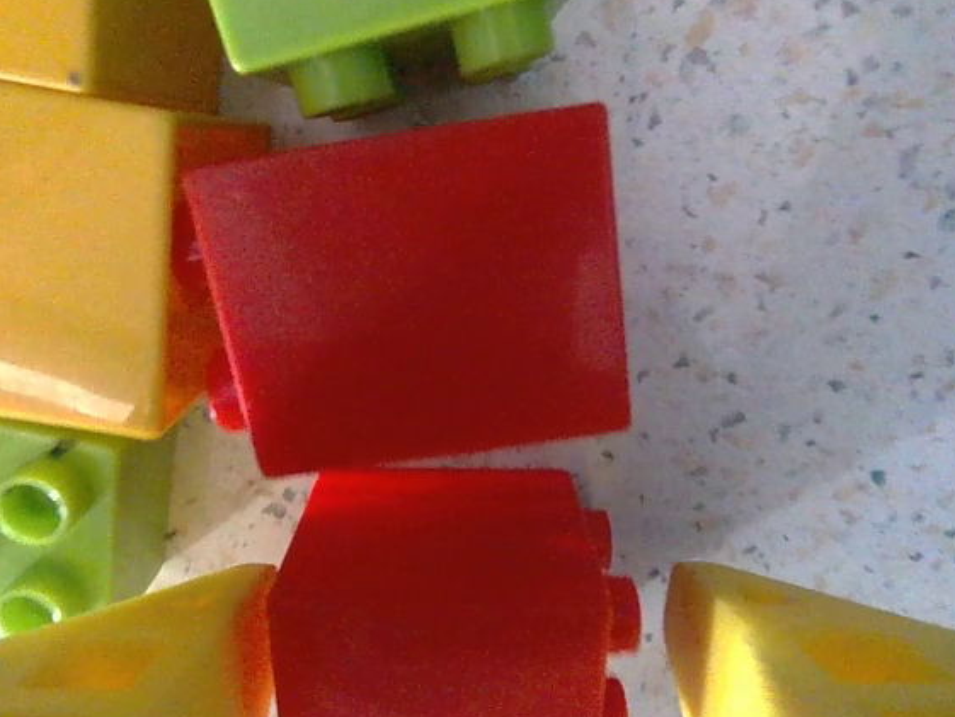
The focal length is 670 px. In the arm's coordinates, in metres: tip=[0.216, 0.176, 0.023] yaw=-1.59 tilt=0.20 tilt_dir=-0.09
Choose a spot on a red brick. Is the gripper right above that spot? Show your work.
Red brick: pixel (428, 651)
Going straight down, the gripper lands at: (473, 598)
Error right in the picture ≈ -0.006 m
Error up in the picture ≈ 0.006 m (measured parallel to the ground, though from here the point appears below the landing spot)
Picture right, in the arm's axes = (cos(yaw), sin(yaw)) = (cos(-1.59), sin(-1.59)) = (-0.019, -1.000)
Picture up, in the arm's axes = (-sin(yaw), cos(yaw)) = (1.000, -0.019)
Move = error right · picture right + error up · picture up = -0.006 · (-0.019, -1.000) + 0.006 · (1.000, -0.019) = (0.006, 0.006) m
Goal = tip + move = (0.216, 0.176) + (0.006, 0.006) = (0.222, 0.182) m
Distance to move = √(0.006² + 0.006²) = 0.008 m
Lined up (within 0.02 m)? 0.008 < 0.02, so yes
